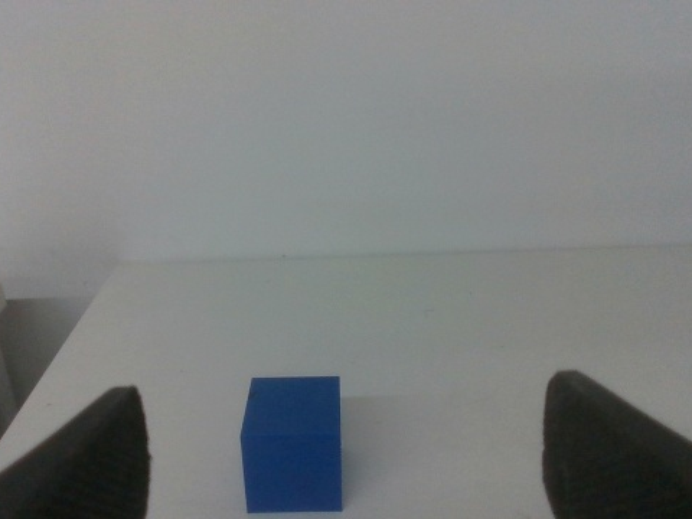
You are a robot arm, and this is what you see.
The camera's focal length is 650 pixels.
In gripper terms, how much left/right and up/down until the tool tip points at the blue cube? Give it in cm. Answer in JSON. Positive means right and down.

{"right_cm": -2.1, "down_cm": 12.7}

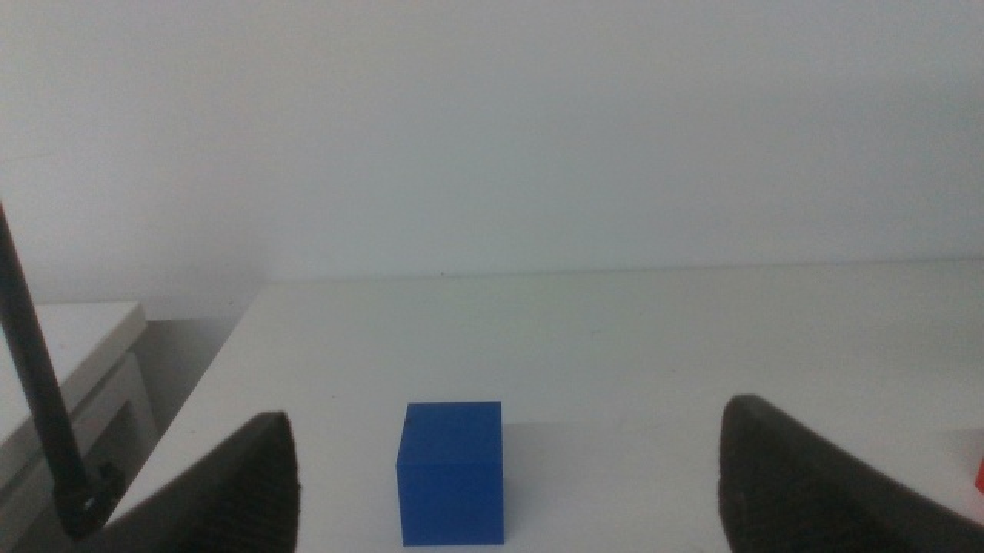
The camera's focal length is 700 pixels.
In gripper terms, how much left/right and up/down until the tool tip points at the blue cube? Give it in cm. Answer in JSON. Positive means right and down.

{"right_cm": -2.1, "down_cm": 12.7}

